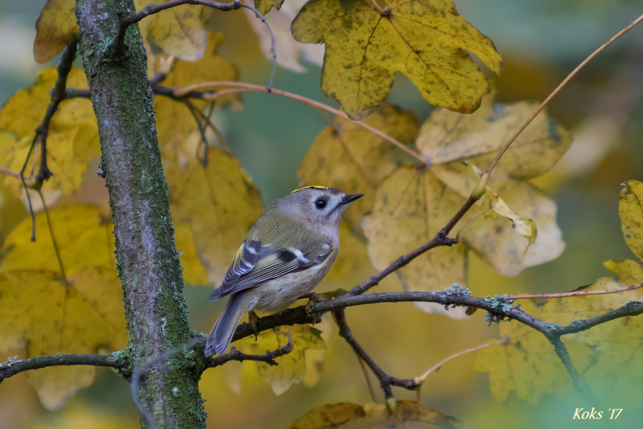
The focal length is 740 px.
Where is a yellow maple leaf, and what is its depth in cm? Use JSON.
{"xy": [492, 137], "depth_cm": 29.8}
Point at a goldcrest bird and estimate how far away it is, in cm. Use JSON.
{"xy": [281, 258], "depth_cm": 33.3}
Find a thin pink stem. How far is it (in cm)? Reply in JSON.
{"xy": [455, 355], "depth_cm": 27.2}
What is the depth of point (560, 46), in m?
0.422
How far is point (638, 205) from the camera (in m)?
0.229
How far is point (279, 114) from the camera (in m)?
0.425
